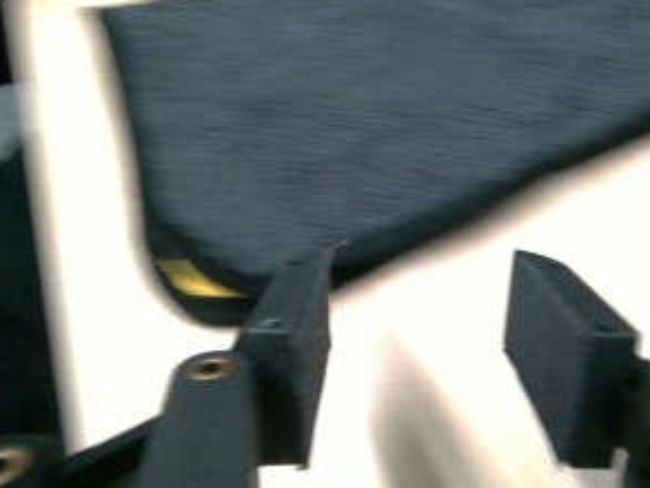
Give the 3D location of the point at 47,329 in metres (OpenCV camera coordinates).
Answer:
(-0.138, 0.043, 0.255)

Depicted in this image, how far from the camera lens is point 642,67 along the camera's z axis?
0.565 ft

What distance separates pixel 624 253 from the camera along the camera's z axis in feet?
0.453

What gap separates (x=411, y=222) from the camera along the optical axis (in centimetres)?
15.5

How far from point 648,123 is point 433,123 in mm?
76

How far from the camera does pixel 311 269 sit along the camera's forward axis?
0.094 m

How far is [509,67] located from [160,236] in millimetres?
147

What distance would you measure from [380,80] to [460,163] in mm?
56

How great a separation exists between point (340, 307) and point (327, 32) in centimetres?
13.9

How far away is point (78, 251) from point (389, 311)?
0.115 meters

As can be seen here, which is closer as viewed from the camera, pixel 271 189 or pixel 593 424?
pixel 593 424

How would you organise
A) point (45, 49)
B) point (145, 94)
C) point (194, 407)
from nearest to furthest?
point (194, 407) → point (145, 94) → point (45, 49)

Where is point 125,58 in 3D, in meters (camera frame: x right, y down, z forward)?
(-0.095, -0.089, 0.242)

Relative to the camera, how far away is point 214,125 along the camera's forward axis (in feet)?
0.661

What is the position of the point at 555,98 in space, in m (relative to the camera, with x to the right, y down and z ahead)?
(0.086, -0.054, 0.172)

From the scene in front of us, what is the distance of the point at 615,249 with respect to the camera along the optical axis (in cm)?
14.0

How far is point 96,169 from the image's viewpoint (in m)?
0.205

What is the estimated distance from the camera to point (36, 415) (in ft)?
0.726

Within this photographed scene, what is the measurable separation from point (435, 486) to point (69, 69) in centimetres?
25.2

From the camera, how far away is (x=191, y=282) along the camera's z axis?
0.527 ft

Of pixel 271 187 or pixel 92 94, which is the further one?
pixel 92 94

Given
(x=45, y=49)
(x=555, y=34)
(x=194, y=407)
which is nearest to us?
(x=194, y=407)

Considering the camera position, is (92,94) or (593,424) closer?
(593,424)
